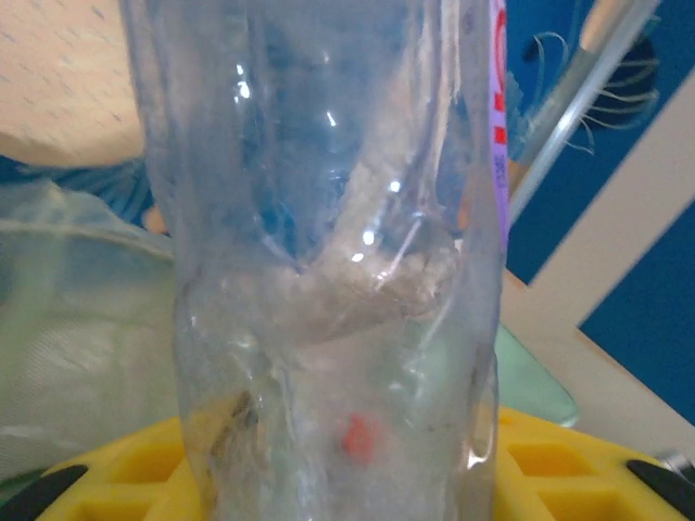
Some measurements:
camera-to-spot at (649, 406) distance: 0.68 m
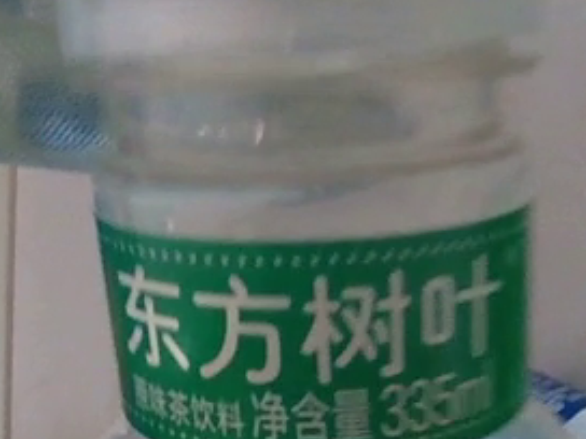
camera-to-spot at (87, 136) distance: 0.32 m
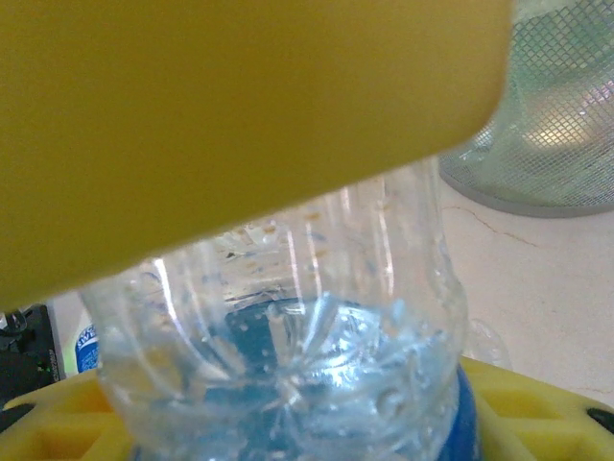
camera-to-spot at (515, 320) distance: 0.27 m
